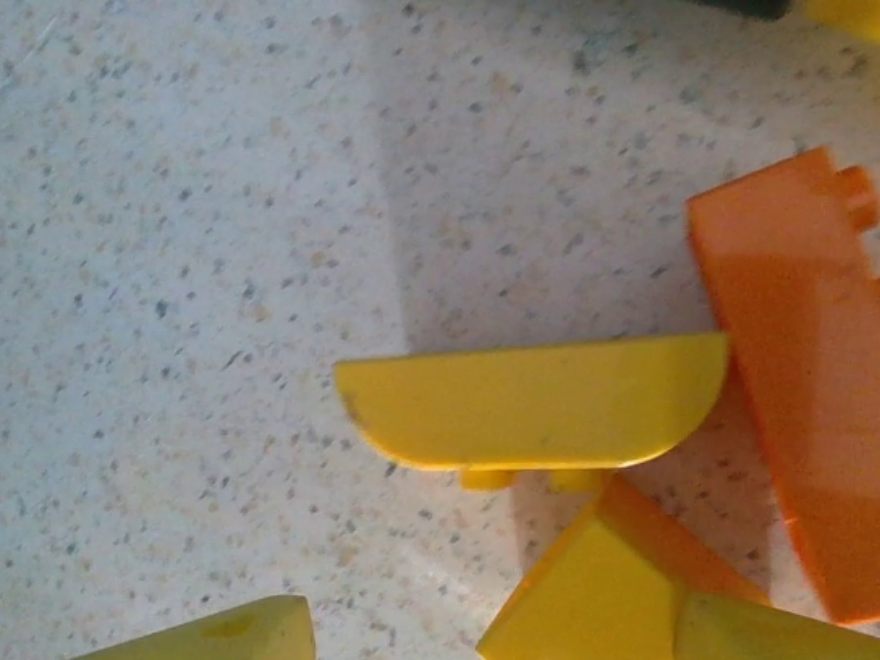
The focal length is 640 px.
> I'd like the distance from the camera to the curved yellow brick located at [529, 400]. A rough figure will do.
Its depth is about 98 millimeters.
> How much is the width of the curved yellow brick located at [529, 400]? A rough figure will do.
It's about 19 millimeters across.
> How long is the curved yellow brick located at [529, 400], as best you can tell? A rough figure will do.
58 millimeters.
> What is the distance between the camera and the long orange brick located at [830, 434]? A rough figure will do.
Somewhere near 85 millimeters.
